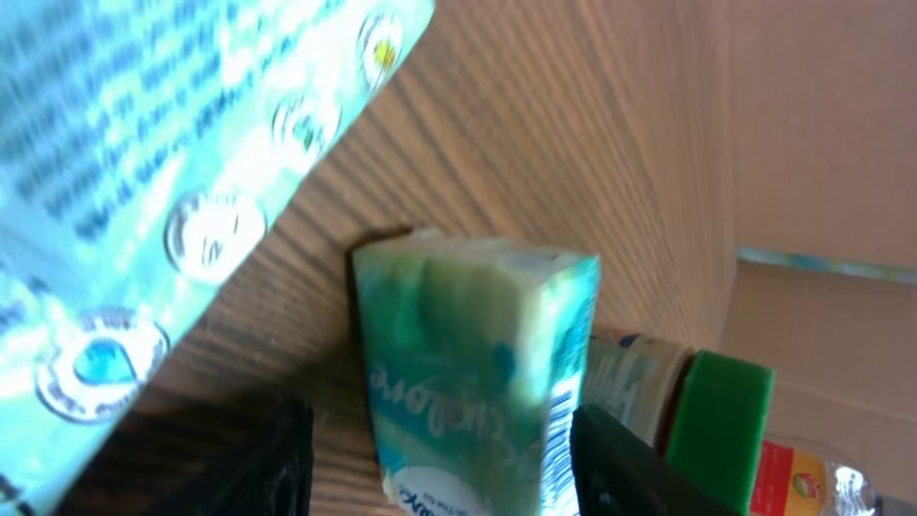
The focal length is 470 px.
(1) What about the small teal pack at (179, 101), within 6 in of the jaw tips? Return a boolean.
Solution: true
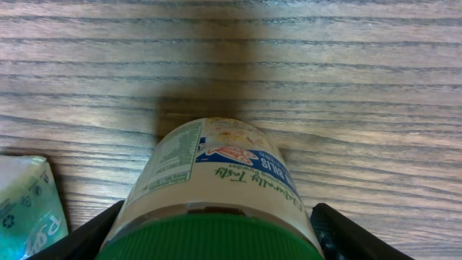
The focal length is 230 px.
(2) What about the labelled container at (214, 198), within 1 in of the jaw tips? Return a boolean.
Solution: false
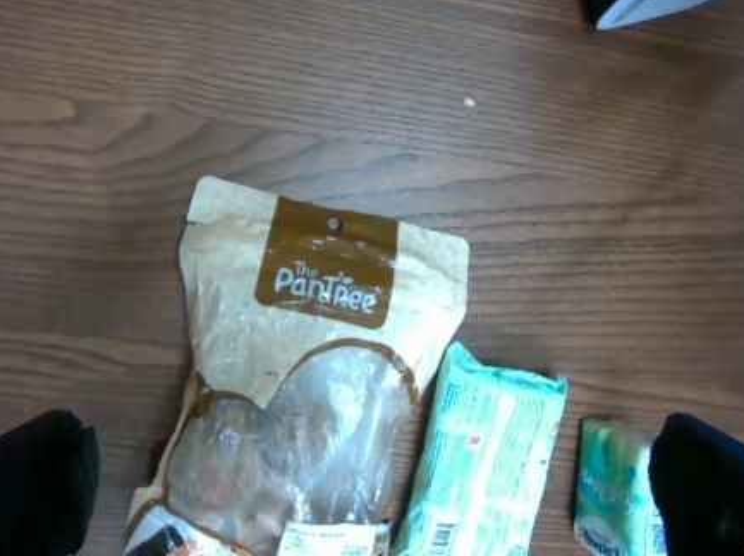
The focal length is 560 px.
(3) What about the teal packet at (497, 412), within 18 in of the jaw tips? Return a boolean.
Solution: true
